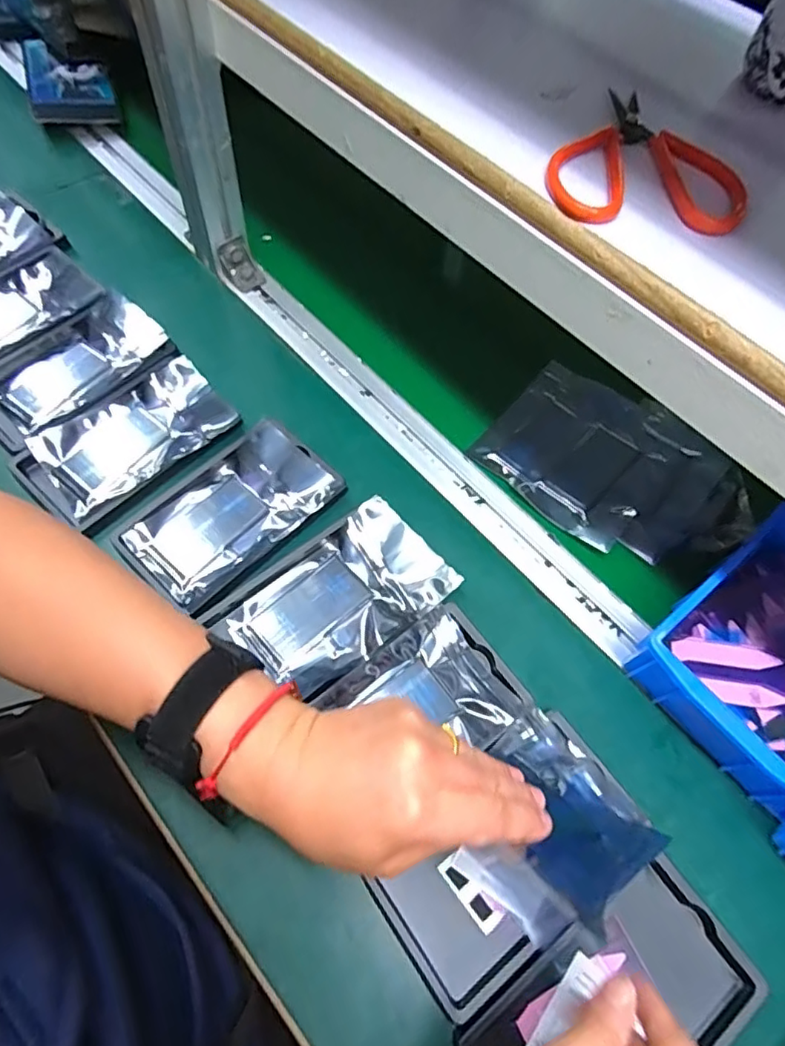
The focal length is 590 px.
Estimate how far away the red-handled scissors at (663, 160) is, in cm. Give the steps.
Edge pixels: (595, 131), (728, 234)
Real size parallel to the image plane ≈ 9.0 cm
Apparent size = √((728 − 595)² + (234 − 131)²) = 168 px
Distance from the camera = focal length × real size ÷ apparent size = 590 × 9.0 ÷ 168 = 31.6 cm
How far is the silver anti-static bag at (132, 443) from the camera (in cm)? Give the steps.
Edge pixels: (33, 494), (204, 377)
Real size parallel to the image plane ≈ 17.0 cm
Apparent size = √((204 − 33)² + (494 − 377)²) = 207 px
Distance from the camera = focal length × real size ÷ apparent size = 590 × 17.0 ÷ 207 = 48.5 cm
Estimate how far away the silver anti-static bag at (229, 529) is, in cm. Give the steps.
Edge pixels: (145, 580), (308, 448)
Real size parallel to the image plane ≈ 16.1 cm
Apparent size = √((308 − 145)² + (580 − 448)²) = 210 px
Distance from the camera = focal length × real size ÷ apparent size = 590 × 16.1 ÷ 210 = 45.2 cm
